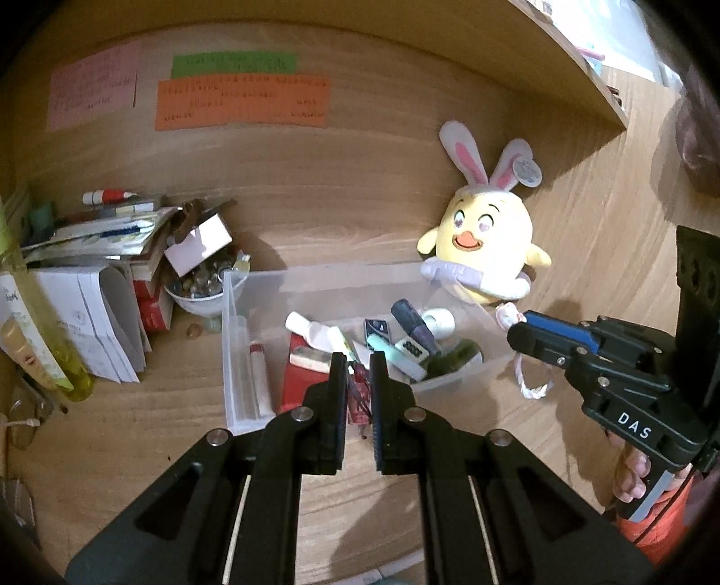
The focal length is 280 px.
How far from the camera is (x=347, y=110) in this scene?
0.292m

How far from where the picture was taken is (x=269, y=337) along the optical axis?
0.294m

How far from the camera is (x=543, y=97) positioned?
288mm

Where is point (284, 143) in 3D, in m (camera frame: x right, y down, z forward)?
(-0.090, -0.177, 0.290)

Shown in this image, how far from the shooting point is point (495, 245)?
13.26 inches

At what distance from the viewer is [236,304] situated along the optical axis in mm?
271

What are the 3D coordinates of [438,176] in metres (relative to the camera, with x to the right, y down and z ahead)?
(0.125, -0.182, 0.401)

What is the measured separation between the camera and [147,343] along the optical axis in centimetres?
23.2

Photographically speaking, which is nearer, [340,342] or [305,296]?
[340,342]

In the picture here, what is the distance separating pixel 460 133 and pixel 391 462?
412 mm

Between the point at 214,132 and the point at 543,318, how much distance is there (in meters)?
0.359

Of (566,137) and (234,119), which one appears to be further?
(566,137)

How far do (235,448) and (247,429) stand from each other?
8.5 centimetres

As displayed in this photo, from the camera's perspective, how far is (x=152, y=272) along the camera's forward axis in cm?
21.5

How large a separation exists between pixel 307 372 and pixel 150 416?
16.4cm

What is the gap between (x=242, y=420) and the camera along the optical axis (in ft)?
0.467

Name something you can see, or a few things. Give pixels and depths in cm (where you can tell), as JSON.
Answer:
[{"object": "yellow bottle", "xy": [68, 369]}, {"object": "shelf", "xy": [562, 54]}, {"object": "small dark red trinket", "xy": [358, 398]}, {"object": "pink-white charm", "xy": [506, 315], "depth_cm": 16.7}, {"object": "clear plastic bin", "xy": [230, 324]}]

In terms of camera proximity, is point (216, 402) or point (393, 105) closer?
point (216, 402)
